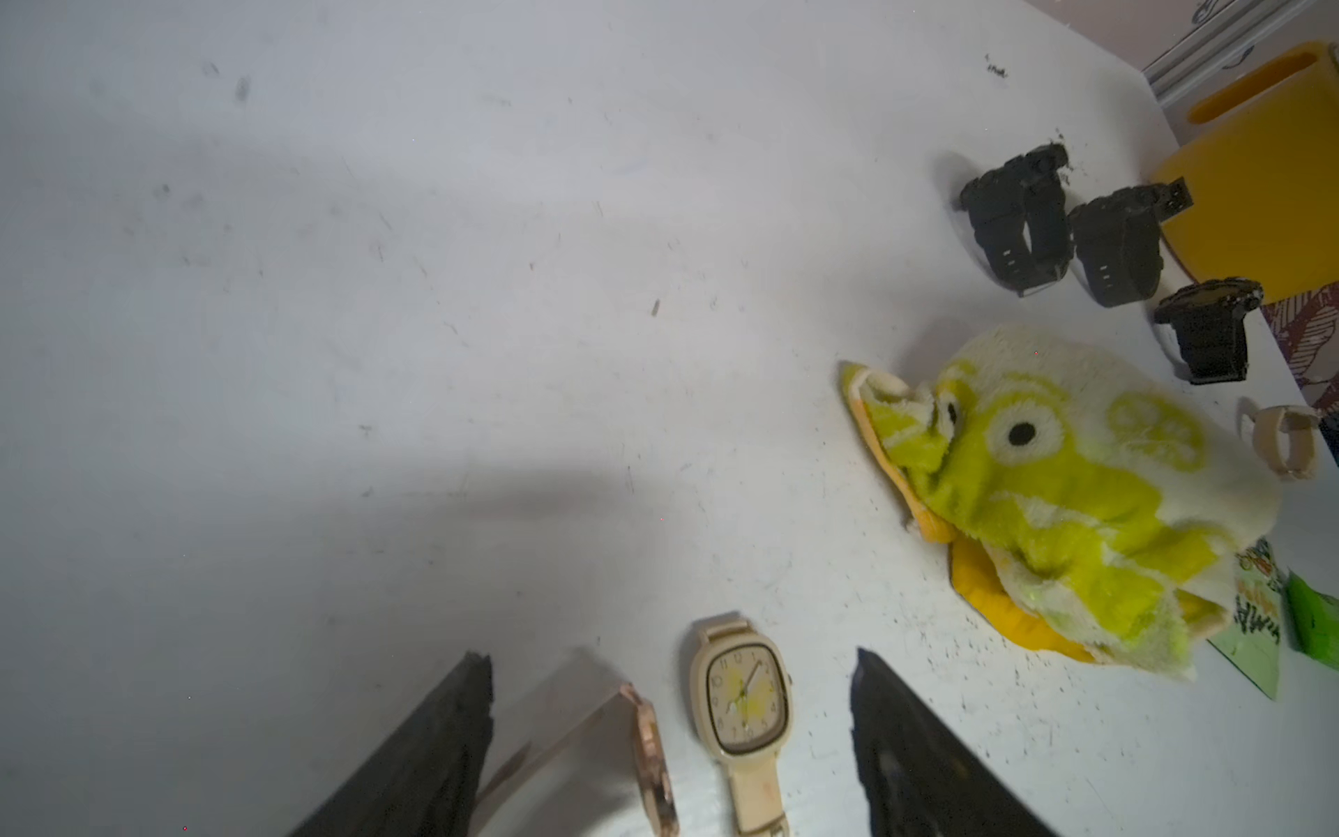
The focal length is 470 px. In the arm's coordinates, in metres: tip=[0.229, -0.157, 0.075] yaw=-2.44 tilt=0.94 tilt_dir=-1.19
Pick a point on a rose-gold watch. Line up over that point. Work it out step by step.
Rose-gold watch: at (647, 761)
Spot straight below the gripper: (590, 658)
Error right in the image ≈ 0.010 m
Error up in the image ≈ -0.021 m
Image right, in the arm's axes = (cos(yaw), sin(yaw)) = (cos(-2.44), sin(-2.44)) = (-0.764, -0.645)
Image up, in the arm's axes = (-sin(yaw), cos(yaw)) = (0.645, -0.764)
Move = error right · image right + error up · image up = 0.010 · (-0.764, -0.645) + (-0.021) · (0.645, -0.764) = (-0.021, 0.010) m
New position = tip + move = (0.229, -0.157) + (-0.021, 0.010) = (0.208, -0.147) m
Distance to move = √((-0.021)² + 0.010²) = 0.023 m
Lined up already (within 0.02 m)? 0.023 ≥ 0.02, so no
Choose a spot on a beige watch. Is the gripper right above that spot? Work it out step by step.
Beige watch: at (741, 707)
Spot straight below the gripper: (590, 658)
Error right in the image ≈ 0.048 m
Error up in the image ≈ -0.014 m
Image right, in the arm's axes = (cos(yaw), sin(yaw)) = (cos(-2.44), sin(-2.44)) = (-0.764, -0.645)
Image up, in the arm's axes = (-sin(yaw), cos(yaw)) = (0.645, -0.764)
Move = error right · image right + error up · image up = 0.048 · (-0.764, -0.645) + (-0.014) · (0.645, -0.764) = (-0.046, -0.020) m
New position = tip + move = (0.229, -0.157) + (-0.046, -0.020) = (0.183, -0.177) m
Distance to move = √((-0.046)² + (-0.020)²) = 0.050 m
Lined up (within 0.02 m)? 0.050 ≥ 0.02, so no
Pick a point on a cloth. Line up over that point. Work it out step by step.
Cloth: at (1072, 522)
Spot straight below the gripper: (590, 658)
Error right in the image ≈ 0.151 m
Error up in the image ≈ 0.038 m
Image right, in the arm's axes = (cos(yaw), sin(yaw)) = (cos(-2.44), sin(-2.44)) = (-0.764, -0.645)
Image up, in the arm's axes = (-sin(yaw), cos(yaw)) = (0.645, -0.764)
Move = error right · image right + error up · image up = 0.151 · (-0.764, -0.645) + 0.038 · (0.645, -0.764) = (-0.091, -0.126) m
New position = tip + move = (0.229, -0.157) + (-0.091, -0.126) = (0.138, -0.283) m
Distance to move = √((-0.091)² + (-0.126)²) = 0.155 m
Lined up already (within 0.02 m)? 0.155 ≥ 0.02, so no
